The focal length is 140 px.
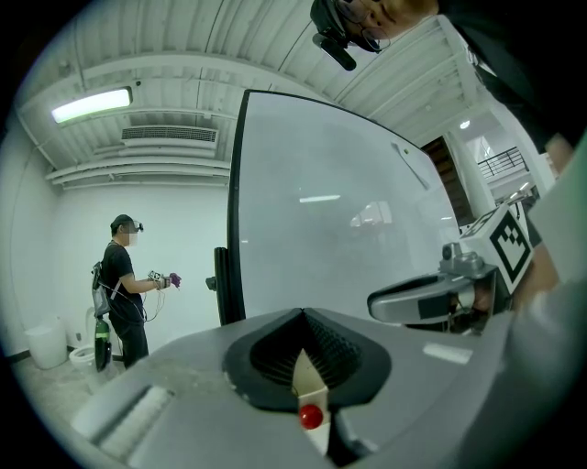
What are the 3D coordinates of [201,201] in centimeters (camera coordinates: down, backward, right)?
(-45.5, -157.0, -121.9)

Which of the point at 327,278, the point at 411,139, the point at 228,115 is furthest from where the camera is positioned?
the point at 411,139

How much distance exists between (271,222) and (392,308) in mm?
215

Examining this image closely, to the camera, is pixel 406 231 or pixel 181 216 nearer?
pixel 406 231

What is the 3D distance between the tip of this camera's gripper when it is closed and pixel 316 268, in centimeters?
14.4

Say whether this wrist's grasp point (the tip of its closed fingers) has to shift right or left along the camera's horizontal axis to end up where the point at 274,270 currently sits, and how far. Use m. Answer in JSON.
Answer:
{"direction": "left", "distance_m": 0.043}

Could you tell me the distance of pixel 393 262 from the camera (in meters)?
0.31

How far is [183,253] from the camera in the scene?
4.503 ft

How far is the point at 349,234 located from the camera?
28.9cm

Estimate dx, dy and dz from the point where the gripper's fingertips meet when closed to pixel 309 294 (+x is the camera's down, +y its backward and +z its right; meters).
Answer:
(0.051, -0.125, 0.017)

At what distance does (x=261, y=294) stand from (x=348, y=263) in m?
0.18

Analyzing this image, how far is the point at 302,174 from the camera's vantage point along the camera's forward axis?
29.1cm

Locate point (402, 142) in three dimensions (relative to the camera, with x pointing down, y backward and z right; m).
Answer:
(-0.491, -0.535, 0.557)

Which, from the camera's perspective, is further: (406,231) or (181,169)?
(181,169)

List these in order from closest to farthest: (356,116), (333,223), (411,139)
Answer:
(333,223) → (356,116) → (411,139)

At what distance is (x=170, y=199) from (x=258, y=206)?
6.524ft

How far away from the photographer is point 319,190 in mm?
293

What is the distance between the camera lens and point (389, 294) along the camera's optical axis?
12.3 cm

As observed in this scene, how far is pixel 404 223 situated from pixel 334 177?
0.875ft

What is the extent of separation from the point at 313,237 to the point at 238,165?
0.688 ft

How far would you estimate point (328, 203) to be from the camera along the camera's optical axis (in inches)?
11.50

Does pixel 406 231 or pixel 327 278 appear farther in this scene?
pixel 406 231

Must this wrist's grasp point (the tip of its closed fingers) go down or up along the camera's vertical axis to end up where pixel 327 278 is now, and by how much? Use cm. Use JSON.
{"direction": "down", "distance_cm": 2.8}

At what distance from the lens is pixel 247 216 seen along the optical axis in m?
0.23

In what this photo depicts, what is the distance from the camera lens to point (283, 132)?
311mm

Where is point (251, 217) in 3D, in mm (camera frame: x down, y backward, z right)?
(-33, -237, -77)

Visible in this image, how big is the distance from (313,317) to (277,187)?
240mm
